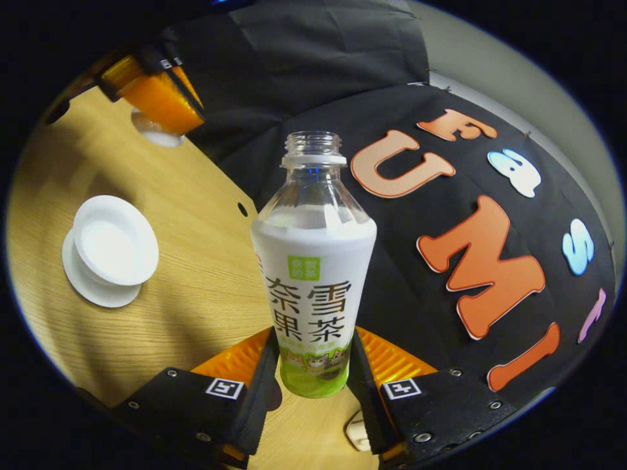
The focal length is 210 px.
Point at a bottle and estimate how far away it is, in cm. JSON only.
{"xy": [315, 229], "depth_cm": 7.6}
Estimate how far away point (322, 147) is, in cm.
8.3
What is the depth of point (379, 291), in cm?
52.3
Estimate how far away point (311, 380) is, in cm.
11.2
